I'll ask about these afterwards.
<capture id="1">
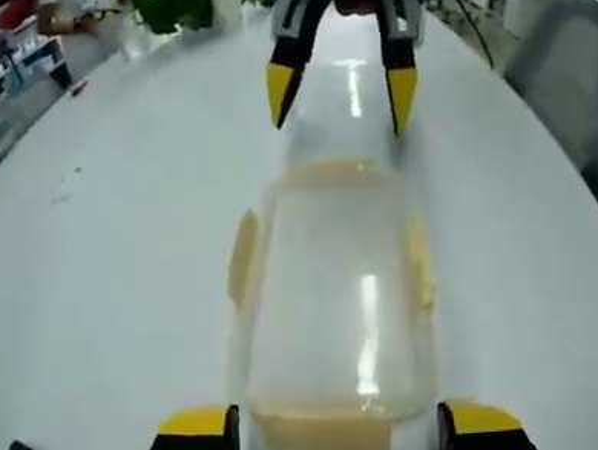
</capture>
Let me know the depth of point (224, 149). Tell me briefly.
Looking through the camera, point (224, 149) is about 31.9 centimeters away.
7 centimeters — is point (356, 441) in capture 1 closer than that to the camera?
Nope
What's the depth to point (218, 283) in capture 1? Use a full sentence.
Looking through the camera, point (218, 283) in capture 1 is about 21.0 centimeters away.
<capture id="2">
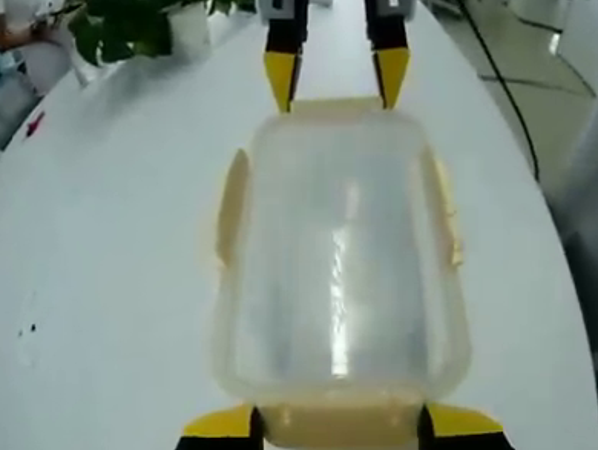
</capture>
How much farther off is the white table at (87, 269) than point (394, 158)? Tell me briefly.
Depth-wise, the white table at (87, 269) exceeds point (394, 158) by 7.6 centimeters.
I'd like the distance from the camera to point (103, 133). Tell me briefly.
The range from the camera to point (103, 133) is 49.0 centimeters.
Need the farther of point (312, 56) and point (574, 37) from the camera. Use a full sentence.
Comparing how far point (312, 56) and point (574, 37) are from the camera, the farther is point (574, 37).
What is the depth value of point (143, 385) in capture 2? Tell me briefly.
Point (143, 385) in capture 2 sits 23.5 centimeters from the camera.
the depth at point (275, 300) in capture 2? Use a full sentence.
The distance from the camera to point (275, 300) in capture 2 is 21.4 centimeters.
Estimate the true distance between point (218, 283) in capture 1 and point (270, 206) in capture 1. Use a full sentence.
The direct distance between point (218, 283) in capture 1 and point (270, 206) in capture 1 works out to 7.2 centimeters.
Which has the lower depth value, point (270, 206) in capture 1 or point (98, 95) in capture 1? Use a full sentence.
Looking at point (270, 206) in capture 1 and point (98, 95) in capture 1, what sits nearer the lens is point (270, 206) in capture 1.
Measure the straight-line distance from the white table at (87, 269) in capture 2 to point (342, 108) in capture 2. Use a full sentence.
In the real scene, the white table at (87, 269) in capture 2 and point (342, 108) in capture 2 are separated by 32.3 centimeters, point to point.
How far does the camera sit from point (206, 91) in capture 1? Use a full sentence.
Point (206, 91) in capture 1 has a depth from the camera of 44.6 centimeters.
